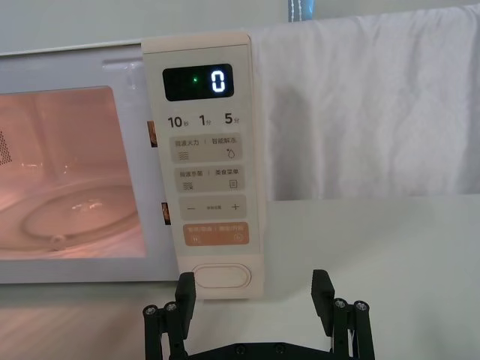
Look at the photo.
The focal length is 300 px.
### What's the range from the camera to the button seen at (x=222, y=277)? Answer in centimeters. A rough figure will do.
~28 cm

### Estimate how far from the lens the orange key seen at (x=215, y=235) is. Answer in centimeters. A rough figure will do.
~27 cm

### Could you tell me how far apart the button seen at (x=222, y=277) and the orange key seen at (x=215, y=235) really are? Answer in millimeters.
~47 mm

